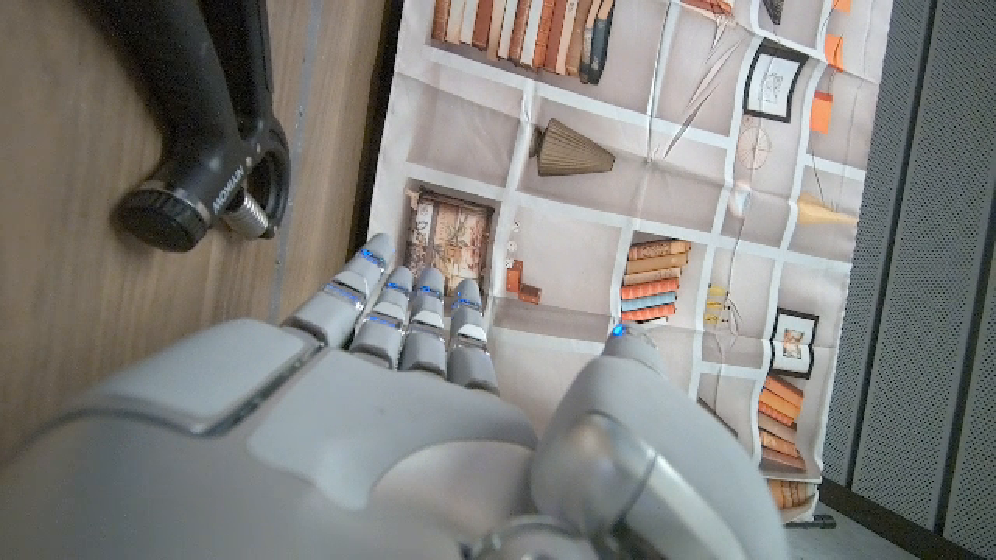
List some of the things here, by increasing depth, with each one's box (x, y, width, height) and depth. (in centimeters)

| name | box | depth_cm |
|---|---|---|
| black hand grip strengthener | [92, 0, 197, 252] | 12.1 |
| bookshelf print fabric | [369, 0, 523, 521] | 55.5 |
| gray perforated metal panel | [823, 0, 108, 484] | 111.6 |

